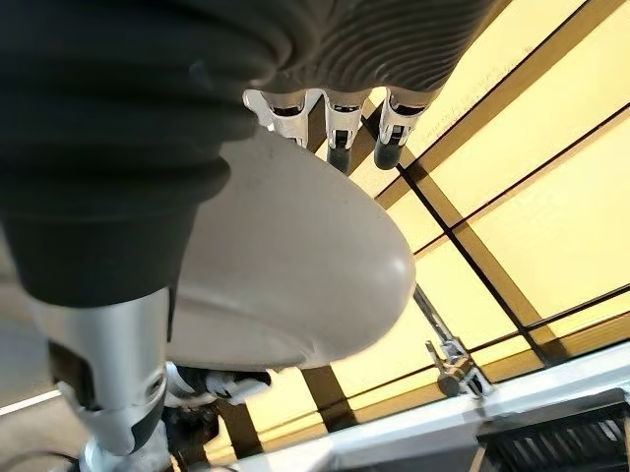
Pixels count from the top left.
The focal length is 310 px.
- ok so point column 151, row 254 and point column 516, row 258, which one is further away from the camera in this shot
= point column 516, row 258
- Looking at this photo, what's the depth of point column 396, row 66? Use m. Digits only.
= 0.083
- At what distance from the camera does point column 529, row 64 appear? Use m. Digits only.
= 0.739
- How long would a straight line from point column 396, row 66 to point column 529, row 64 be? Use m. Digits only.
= 0.936
